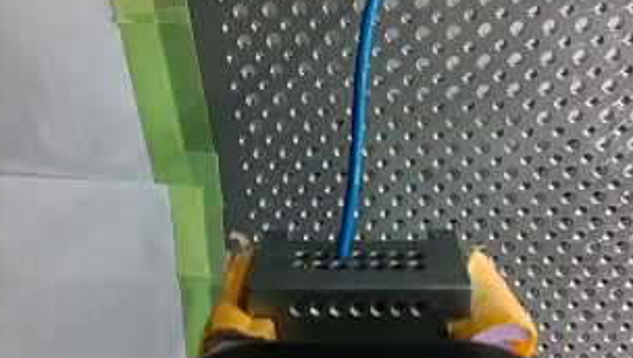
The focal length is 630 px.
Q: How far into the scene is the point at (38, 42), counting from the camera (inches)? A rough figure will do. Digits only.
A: 18
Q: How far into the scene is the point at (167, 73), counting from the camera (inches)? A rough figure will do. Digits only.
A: 18
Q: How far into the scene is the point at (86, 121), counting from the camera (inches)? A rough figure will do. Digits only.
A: 19
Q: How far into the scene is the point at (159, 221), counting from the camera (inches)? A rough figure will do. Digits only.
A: 20
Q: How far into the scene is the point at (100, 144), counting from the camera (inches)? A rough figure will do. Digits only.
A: 19
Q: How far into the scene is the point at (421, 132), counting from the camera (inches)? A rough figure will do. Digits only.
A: 17
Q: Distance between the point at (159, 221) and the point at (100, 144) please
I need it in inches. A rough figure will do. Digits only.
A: 3
